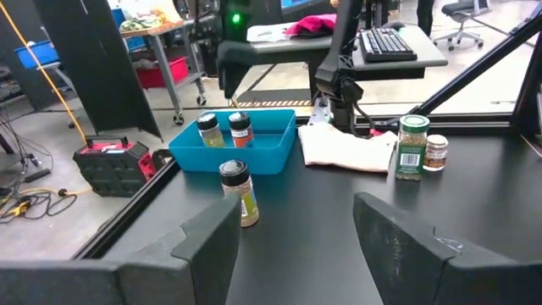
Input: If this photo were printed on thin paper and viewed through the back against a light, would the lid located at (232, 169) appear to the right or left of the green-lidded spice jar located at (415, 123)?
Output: Right
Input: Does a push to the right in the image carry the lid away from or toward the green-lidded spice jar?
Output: Toward
